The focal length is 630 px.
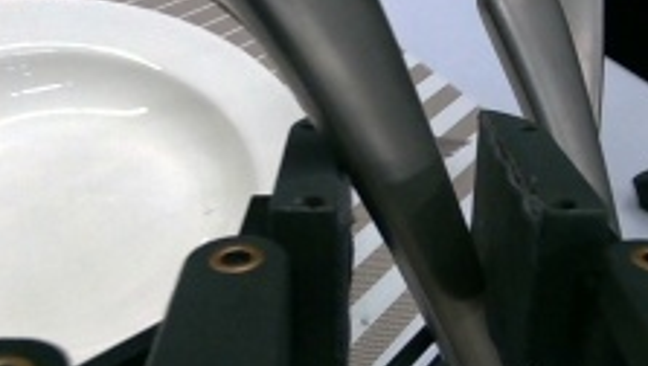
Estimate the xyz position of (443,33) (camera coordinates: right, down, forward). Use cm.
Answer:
(7.9, -9.9, 40.9)

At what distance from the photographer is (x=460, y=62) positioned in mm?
393

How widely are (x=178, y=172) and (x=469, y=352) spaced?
0.213 metres

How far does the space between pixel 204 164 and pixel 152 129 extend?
0.031 meters

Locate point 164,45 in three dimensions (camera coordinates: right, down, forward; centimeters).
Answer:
(-7.4, -6.5, 29.8)

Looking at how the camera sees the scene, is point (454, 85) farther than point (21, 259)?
Yes

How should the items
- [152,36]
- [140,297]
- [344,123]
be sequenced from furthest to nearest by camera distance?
[152,36] > [140,297] > [344,123]

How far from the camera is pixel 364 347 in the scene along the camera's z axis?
0.255 meters

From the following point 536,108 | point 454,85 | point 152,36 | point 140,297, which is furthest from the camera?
point 454,85

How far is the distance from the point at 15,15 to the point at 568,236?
0.283m

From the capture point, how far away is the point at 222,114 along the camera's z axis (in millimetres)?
286

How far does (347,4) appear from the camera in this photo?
0.273 ft

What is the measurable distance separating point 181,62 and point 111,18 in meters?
0.039

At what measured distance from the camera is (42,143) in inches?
11.01

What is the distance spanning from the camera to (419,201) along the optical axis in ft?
0.278

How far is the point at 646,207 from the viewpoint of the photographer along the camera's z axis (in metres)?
0.335

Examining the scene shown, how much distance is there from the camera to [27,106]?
283 millimetres

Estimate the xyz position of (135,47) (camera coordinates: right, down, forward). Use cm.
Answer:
(-8.6, -6.2, 29.5)

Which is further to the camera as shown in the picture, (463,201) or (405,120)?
(463,201)

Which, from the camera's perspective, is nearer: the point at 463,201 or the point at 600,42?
the point at 600,42

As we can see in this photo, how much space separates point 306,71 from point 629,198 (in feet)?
1.030

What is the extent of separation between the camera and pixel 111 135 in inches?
11.40

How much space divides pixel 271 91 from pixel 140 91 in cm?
6.0
